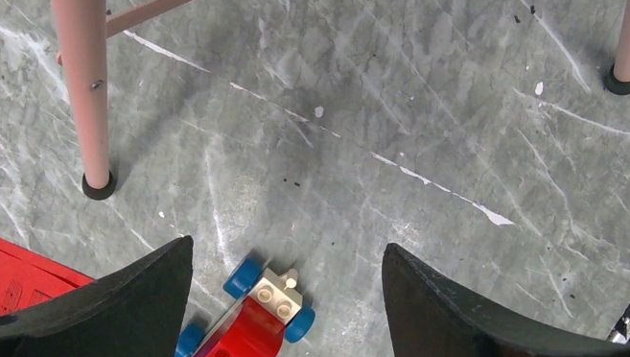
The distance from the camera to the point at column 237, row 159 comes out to 27.7 centimetres.
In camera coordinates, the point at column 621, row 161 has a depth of 27.7 centimetres.
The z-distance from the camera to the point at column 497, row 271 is 28.6 centimetres.
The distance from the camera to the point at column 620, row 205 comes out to 28.1 centimetres.
